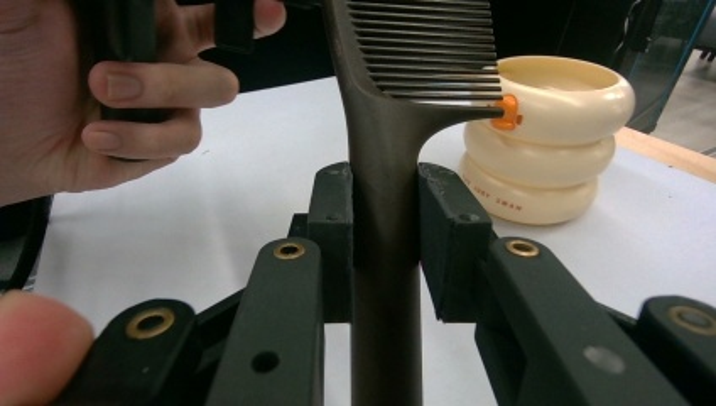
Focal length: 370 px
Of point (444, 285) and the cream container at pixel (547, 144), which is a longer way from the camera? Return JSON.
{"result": "cream container at pixel (547, 144)"}

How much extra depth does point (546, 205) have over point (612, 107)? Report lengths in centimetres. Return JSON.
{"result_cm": 3.5}

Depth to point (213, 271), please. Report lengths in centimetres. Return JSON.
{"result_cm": 24.3}

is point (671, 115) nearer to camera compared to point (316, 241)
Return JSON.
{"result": false}

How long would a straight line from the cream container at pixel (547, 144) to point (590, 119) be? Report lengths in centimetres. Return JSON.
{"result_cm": 2.6}

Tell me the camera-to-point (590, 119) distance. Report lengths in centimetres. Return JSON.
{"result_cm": 21.6}

